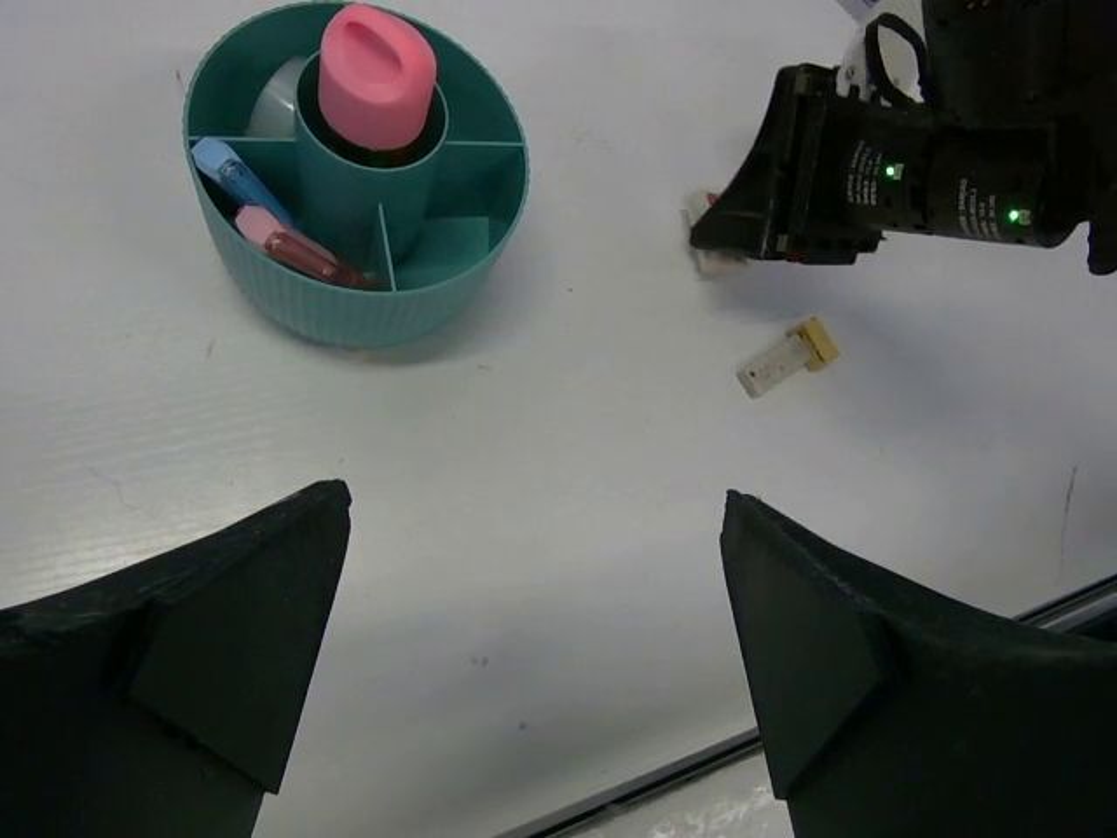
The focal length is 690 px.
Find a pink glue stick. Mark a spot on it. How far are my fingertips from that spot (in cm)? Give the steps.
Where the fingertips would meet: pixel (530, 502), depth ≈ 14.9 cm
Pink glue stick: pixel (376, 70), depth ≈ 24.8 cm
Forward = object depth - fingertip depth = 24.8 - 14.9 = 9.9 cm
Right of the fingertips ≈ -6.1 cm
Down from the fingertips ≈ -14.6 cm
Distance = √(forward² + right² + down²) = √(9.9² + (-6.1)² + (-14.6)²) = 18.7 cm
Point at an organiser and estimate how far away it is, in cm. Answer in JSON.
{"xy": [376, 315], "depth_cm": 30.6}
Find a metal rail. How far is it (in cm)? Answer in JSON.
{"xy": [733, 760], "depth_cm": 38.3}
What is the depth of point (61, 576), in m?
0.304
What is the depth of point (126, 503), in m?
0.319
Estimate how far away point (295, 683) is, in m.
0.122
